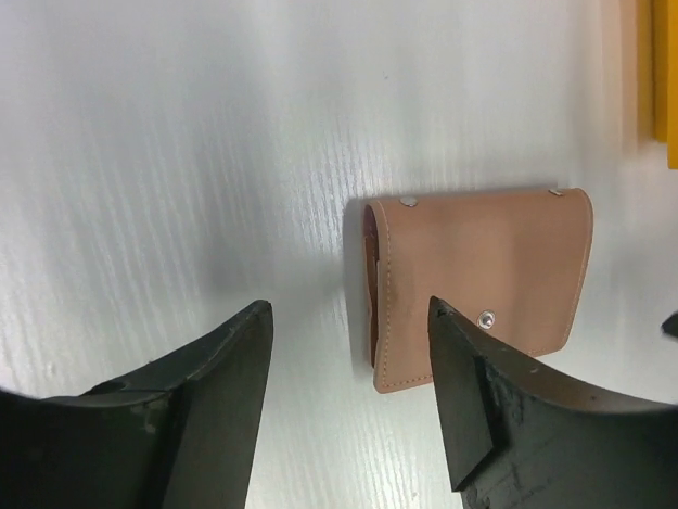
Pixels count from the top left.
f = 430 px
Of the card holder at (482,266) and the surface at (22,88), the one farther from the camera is the card holder at (482,266).
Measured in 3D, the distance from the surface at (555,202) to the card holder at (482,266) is 1.9in.
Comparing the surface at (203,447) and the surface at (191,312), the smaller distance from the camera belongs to the surface at (203,447).
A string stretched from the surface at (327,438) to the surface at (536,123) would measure 6.6in.
